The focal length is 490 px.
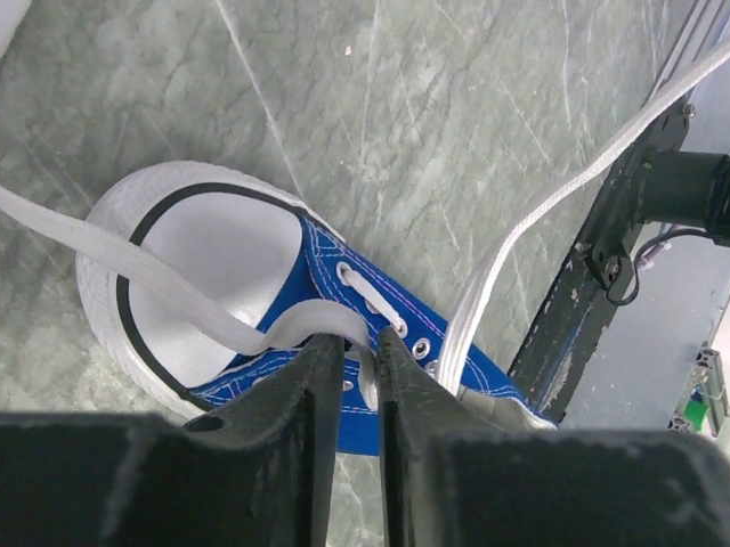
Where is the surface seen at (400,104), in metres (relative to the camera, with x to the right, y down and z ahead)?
(0.018, -0.083, 0.243)

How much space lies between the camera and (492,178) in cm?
30.3

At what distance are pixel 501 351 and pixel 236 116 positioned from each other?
251 mm

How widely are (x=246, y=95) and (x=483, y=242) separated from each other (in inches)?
6.96

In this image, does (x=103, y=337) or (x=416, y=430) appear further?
(x=103, y=337)

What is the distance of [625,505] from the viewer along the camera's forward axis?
3.0cm

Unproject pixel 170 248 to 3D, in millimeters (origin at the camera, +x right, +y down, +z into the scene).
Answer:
(-57, -7, 146)

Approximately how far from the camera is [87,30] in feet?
0.504

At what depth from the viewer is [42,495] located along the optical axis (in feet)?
0.104

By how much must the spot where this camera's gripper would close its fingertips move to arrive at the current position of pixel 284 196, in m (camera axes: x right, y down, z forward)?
(-0.027, -0.046, 0.029)

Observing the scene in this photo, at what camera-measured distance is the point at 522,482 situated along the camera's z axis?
0.103ft

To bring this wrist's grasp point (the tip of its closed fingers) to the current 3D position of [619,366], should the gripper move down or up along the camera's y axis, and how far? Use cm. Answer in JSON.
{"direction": "down", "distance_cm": 8.2}

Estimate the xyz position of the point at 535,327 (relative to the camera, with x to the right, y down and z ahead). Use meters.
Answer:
(0.134, 0.043, 0.382)

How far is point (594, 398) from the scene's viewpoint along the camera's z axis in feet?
1.608

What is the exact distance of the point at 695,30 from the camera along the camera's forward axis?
1.506 feet

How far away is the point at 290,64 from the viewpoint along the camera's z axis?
0.200 meters

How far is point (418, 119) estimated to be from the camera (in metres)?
0.251

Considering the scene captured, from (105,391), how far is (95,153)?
8.5cm

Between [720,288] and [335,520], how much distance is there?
0.750 metres

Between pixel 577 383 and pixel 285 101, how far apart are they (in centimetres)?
38.1

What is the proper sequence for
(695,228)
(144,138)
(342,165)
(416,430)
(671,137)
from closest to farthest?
(416,430) → (144,138) → (342,165) → (695,228) → (671,137)

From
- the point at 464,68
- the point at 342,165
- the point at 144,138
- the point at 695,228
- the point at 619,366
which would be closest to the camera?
the point at 144,138

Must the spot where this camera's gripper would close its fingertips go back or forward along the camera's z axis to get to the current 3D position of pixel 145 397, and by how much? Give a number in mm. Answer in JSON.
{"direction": "forward", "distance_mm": 43}

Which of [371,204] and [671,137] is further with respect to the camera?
[671,137]

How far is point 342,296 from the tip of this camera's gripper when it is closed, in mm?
33

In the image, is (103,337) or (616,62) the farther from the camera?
(616,62)
